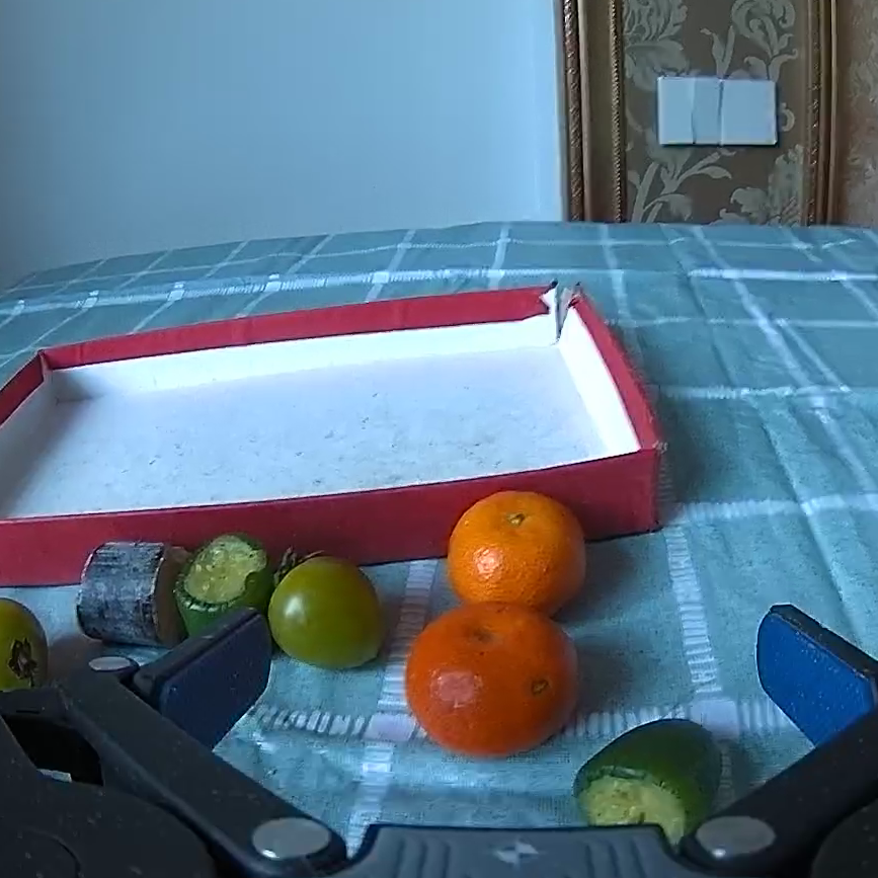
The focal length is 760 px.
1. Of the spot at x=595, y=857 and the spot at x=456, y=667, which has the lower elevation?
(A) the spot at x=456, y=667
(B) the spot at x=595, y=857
A
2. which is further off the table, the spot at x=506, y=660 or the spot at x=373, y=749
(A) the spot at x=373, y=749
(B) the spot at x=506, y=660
B
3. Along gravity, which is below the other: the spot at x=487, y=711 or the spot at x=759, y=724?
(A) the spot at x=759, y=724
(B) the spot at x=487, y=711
A
